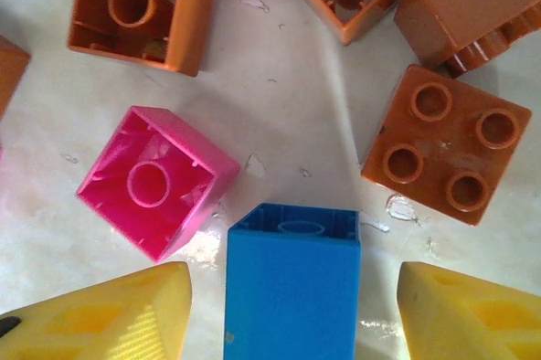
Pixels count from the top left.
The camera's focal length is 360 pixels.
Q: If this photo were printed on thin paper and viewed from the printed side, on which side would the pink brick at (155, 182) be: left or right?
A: left
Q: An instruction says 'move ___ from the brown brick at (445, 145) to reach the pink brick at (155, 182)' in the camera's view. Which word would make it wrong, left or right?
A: right
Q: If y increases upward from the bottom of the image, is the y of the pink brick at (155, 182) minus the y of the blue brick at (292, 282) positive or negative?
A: positive
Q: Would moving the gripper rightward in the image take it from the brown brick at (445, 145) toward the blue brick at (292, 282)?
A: no
